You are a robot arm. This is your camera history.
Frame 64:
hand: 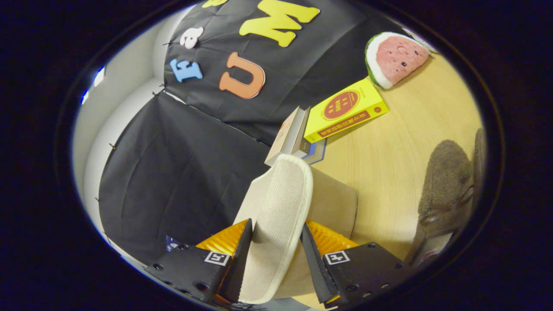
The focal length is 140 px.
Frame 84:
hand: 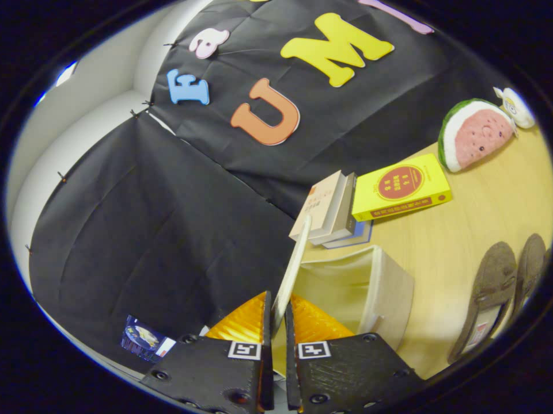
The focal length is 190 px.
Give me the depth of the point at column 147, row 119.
approx. 39.2 in
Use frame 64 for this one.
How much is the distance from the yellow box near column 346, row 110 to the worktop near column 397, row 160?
approx. 8.6 in
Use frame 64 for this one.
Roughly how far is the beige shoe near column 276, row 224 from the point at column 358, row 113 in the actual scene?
approx. 13.1 in
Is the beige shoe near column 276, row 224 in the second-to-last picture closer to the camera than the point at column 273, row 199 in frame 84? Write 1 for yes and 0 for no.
1
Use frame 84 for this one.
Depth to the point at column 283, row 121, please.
approx. 30.1 in
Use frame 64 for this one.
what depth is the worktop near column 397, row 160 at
approx. 7.2 in
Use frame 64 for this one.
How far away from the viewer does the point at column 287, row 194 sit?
approx. 5.1 in
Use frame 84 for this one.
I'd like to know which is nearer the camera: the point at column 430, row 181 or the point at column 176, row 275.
the point at column 430, row 181
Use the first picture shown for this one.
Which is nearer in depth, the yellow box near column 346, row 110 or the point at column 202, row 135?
the yellow box near column 346, row 110
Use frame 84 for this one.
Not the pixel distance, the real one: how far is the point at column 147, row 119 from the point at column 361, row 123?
approx. 56.5 in
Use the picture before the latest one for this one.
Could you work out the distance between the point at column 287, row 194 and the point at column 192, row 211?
approx. 42.6 in
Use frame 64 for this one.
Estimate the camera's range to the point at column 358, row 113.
approx. 11.6 in
